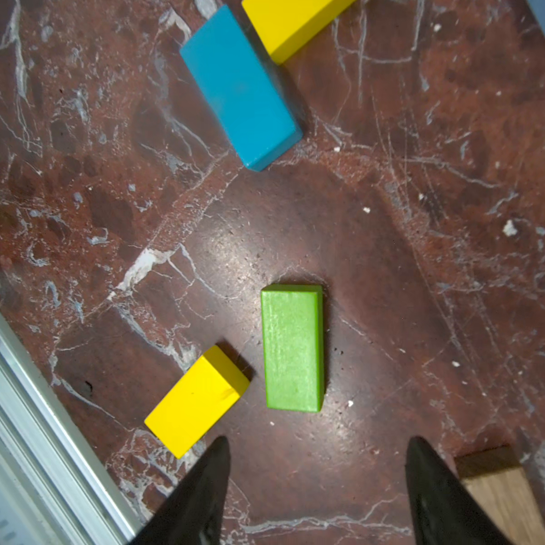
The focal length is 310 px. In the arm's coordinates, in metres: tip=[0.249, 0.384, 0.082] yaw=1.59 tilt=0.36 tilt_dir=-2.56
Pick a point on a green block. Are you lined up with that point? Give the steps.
Green block: at (292, 307)
Spot straight below the gripper: (346, 353)
Error right in the picture: about -0.024 m
Error up in the picture: about 0.026 m
Picture right, in the arm's axes = (cos(yaw), sin(yaw)) = (cos(1.59), sin(1.59)) = (-0.019, 1.000)
Picture up, in the arm's axes = (-sin(yaw), cos(yaw)) = (-1.000, -0.019)
Move = error right * picture right + error up * picture up = -0.024 * (-0.019, 1.000) + 0.026 * (-1.000, -0.019) = (-0.026, -0.024) m
New position = tip + move = (0.249, 0.384) + (-0.026, -0.024) = (0.223, 0.360) m
Length of the move = sqrt((-0.026)^2 + (-0.024)^2) = 0.035 m
Lined up (within 0.02 m)? 0.035 >= 0.02, so no
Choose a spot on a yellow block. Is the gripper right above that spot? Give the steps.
Yellow block: at (213, 383)
Spot straight below the gripper: (346, 353)
Error right in the picture: about -0.069 m
Error up in the picture: about -0.016 m
Picture right, in the arm's axes = (cos(yaw), sin(yaw)) = (cos(1.59), sin(1.59)) = (-0.019, 1.000)
Picture up, in the arm's axes = (-sin(yaw), cos(yaw)) = (-1.000, -0.019)
Move = error right * picture right + error up * picture up = -0.069 * (-0.019, 1.000) + (-0.016) * (-1.000, -0.019) = (0.017, -0.069) m
New position = tip + move = (0.249, 0.384) + (0.017, -0.069) = (0.266, 0.315) m
Length of the move = sqrt(0.017^2 + (-0.069)^2) = 0.071 m
Lined up (within 0.02 m)? 0.071 >= 0.02, so no
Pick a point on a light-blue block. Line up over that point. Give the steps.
Light-blue block: at (225, 65)
Spot straight below the gripper: (346, 353)
Error right in the picture: about -0.055 m
Error up in the picture: about 0.130 m
Picture right, in the arm's axes = (cos(yaw), sin(yaw)) = (cos(1.59), sin(1.59)) = (-0.019, 1.000)
Picture up, in the arm's axes = (-sin(yaw), cos(yaw)) = (-1.000, -0.019)
Move = error right * picture right + error up * picture up = -0.055 * (-0.019, 1.000) + 0.130 * (-1.000, -0.019) = (-0.129, -0.057) m
New position = tip + move = (0.249, 0.384) + (-0.129, -0.057) = (0.120, 0.327) m
Length of the move = sqrt((-0.129)^2 + (-0.057)^2) = 0.141 m
Lined up before moving (within 0.02 m)? 0.141 >= 0.02, so no
